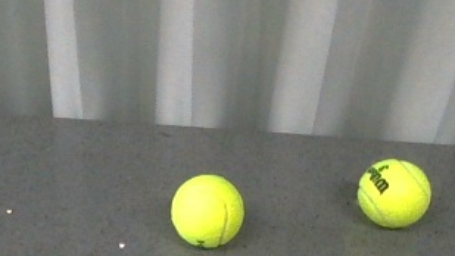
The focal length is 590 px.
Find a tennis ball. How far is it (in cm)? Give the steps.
Pixel: (206, 202)
Edges: (171, 211), (243, 211)
Apparent size = 243 - 171 = 72 px
Actual size ~ 6.6 cm
Distance from the camera = focal length * actual size / apparent size = 590 * 6.6 / 72 = 54.1 cm
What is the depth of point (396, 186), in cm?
57.2
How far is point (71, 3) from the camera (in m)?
0.685
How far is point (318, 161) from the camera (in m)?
0.711
